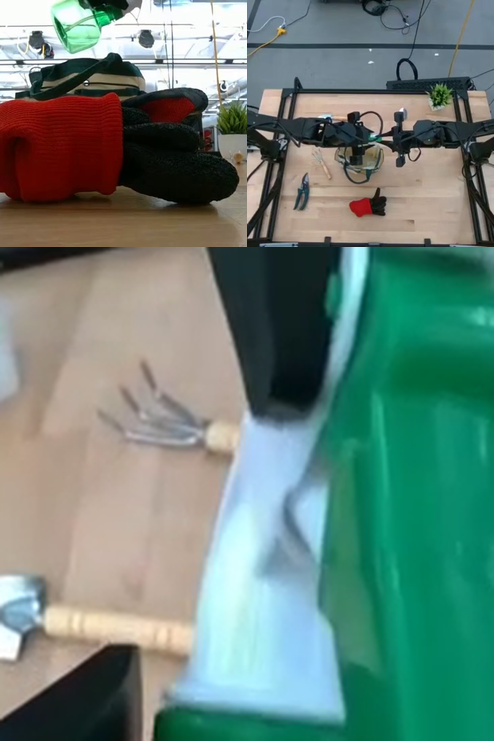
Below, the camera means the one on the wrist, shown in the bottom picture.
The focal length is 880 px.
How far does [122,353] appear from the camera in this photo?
1.792ft

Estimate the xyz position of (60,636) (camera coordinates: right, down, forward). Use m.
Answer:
(-0.095, 0.073, 0.442)

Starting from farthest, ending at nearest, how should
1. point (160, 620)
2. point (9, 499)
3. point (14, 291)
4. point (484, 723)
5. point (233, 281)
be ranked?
point (14, 291) → point (9, 499) → point (160, 620) → point (233, 281) → point (484, 723)

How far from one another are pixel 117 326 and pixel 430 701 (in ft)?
1.745

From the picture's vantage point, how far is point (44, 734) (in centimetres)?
7.7

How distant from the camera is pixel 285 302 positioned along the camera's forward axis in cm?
7.1

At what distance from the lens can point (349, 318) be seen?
6.8 cm

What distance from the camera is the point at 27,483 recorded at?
50.9 cm

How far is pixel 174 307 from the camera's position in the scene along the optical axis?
55.4cm

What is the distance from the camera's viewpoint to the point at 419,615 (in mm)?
54

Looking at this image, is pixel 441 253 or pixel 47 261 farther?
pixel 47 261

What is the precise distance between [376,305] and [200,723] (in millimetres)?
42

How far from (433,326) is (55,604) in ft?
1.364

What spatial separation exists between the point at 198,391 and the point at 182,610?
0.458ft

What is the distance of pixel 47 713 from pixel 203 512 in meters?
0.377

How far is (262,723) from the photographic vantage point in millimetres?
80

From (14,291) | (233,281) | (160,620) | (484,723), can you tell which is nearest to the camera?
(484,723)

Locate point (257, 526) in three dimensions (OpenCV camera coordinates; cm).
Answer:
(0.1, 0.3, 8.4)

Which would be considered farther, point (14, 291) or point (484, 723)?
point (14, 291)

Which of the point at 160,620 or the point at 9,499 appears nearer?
the point at 160,620

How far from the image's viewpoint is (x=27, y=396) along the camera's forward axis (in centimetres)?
55.0

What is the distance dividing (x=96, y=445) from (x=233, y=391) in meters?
0.086

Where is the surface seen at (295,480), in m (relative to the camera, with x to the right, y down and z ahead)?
(0.004, -0.001, 0.079)
